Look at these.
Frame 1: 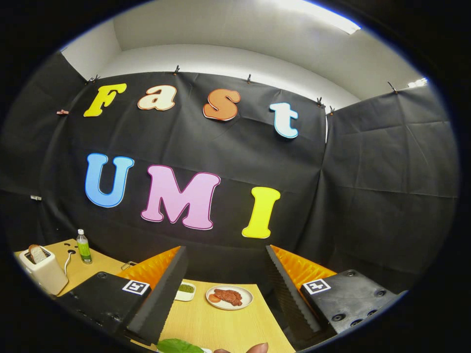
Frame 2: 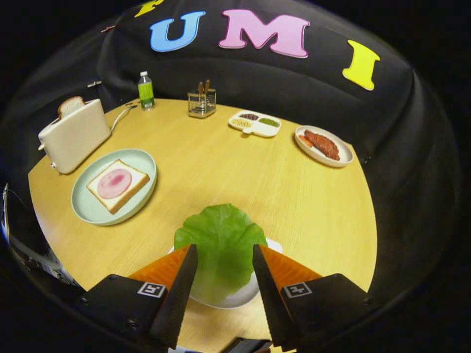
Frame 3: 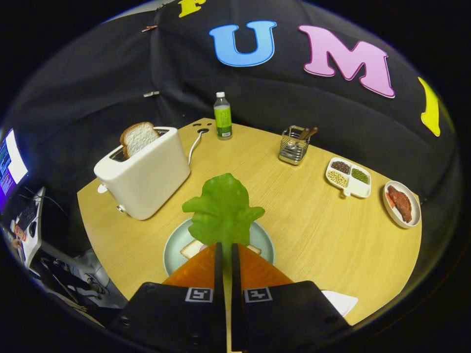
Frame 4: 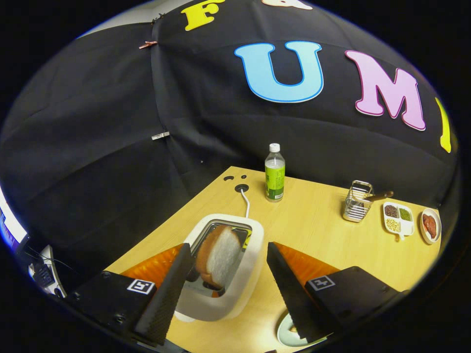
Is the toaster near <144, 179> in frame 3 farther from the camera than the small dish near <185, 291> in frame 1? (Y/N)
N.
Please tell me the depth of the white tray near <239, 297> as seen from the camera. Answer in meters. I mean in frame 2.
0.146 metres.
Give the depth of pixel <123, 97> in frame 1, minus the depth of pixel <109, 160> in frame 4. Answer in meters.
0.161 metres.
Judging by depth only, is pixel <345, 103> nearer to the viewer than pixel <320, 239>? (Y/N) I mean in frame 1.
N.
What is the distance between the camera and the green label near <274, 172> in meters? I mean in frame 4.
0.464 metres.
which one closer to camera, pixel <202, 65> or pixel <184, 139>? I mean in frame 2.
Pixel <184, 139>.
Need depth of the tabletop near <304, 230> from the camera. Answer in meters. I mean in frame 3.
0.290 metres.
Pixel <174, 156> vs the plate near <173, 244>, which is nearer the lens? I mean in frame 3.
The plate near <173, 244>.
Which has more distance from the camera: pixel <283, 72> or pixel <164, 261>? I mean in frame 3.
Pixel <283, 72>.
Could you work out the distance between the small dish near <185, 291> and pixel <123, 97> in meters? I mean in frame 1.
1.243 metres.
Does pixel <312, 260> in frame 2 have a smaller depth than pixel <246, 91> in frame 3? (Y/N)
Y.
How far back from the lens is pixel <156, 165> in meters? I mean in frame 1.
0.698 metres.
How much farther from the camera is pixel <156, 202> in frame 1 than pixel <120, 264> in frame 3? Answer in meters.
0.449 metres.
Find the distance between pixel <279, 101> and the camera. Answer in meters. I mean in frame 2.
0.582 metres.
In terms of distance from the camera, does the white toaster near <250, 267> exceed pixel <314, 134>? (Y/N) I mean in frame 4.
N.
